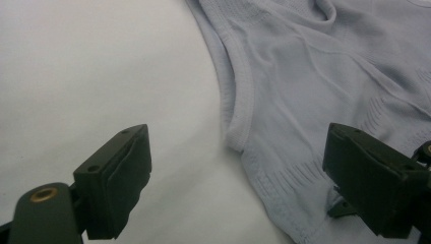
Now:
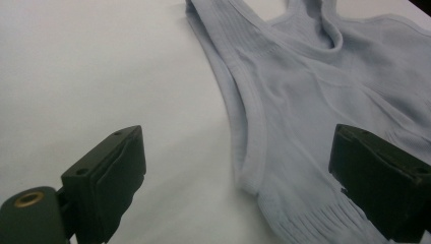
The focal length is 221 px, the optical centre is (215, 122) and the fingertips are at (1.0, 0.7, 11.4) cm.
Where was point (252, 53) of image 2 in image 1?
[244, 23]
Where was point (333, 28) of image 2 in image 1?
[327, 3]
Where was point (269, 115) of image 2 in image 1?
[257, 78]
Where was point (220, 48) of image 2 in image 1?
[213, 19]
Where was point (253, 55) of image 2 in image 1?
[245, 24]
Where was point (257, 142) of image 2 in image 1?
[244, 104]
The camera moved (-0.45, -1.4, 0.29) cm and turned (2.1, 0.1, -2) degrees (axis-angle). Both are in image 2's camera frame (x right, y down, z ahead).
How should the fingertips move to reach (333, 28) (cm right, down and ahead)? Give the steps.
In image 1: (327, 3)
Lens distortion: small
Without the rotation = (327, 3) rotated by (-2.1, -0.1, 2) degrees = (328, 17)
Disparity in y = 17 - 28 = -11 px
Pixels from centre = 17 - 122 = -105 px
Depth = (focal length · move down - pixels from centre · move ahead) / disparity = (221 · (-1.4) - (-105) · 0.29) / (-11) = (-309.4 - (-30.45)) / (-11) = -278.95 / (-11) = 25.4 cm
Right of the camera = (x - centre x) · depth / focal length = (333 - 215) · 25.4 / 221 = 13.6 cm
Down from the camera = (y - centre y) · depth / focal length = (28 - 122) · 25.4 / 221 = -10.8 cm
From the fingertips = (right, down, depth) - fingertips = (13.6, -10.8, 25.4) - (1.0, 0.7, 11.4) = (12.6, -11.5, 14.0) cm
Between the fingers? no
